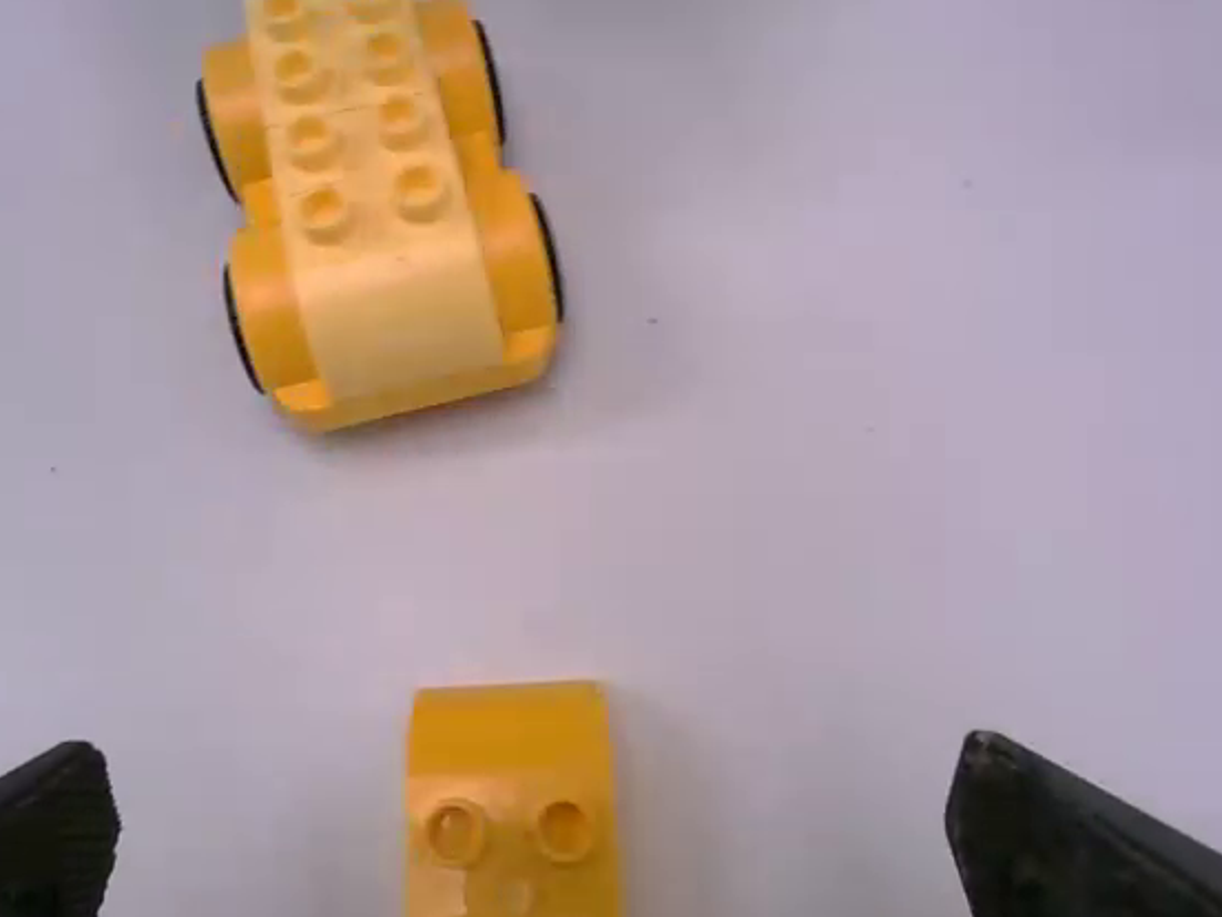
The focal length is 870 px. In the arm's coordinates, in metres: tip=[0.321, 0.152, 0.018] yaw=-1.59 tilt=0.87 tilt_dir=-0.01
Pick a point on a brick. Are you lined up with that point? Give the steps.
Brick: pixel (514, 845)
Spot straight below the gripper: (533, 801)
Gap right in the image ≈ -0.003 m
Gap up in the image ≈ -0.005 m
Image right, in the arm's axes = (cos(yaw), sin(yaw)) = (cos(-1.59), sin(-1.59)) = (-0.019, -1.000)
Image up, in the arm's axes = (-sin(yaw), cos(yaw)) = (1.000, -0.019)
Move = gap right × image right + gap up × image up = -0.003 × (-0.019, -1.000) + (-0.005) × (1.000, -0.019) = (-0.005, 0.003) m
Target = tip + move = (0.321, 0.152) + (-0.005, 0.003) = (0.316, 0.155) m
Length of the move = √((-0.005)² + 0.003²) = 0.006 m
Lined up (within 0.02 m)? 0.006 < 0.02, so yes
